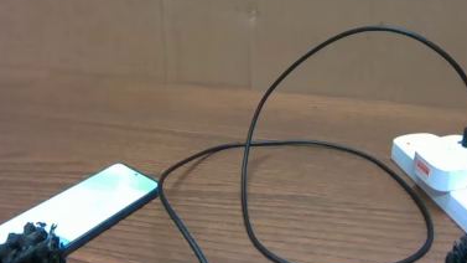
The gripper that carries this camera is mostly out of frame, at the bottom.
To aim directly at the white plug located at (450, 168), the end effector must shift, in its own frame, down.
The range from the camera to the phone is 16 inches.
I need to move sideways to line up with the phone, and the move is 6 inches to the left.
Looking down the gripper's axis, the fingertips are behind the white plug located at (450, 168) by 9 inches.
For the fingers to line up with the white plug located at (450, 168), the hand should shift 7 inches to the right.
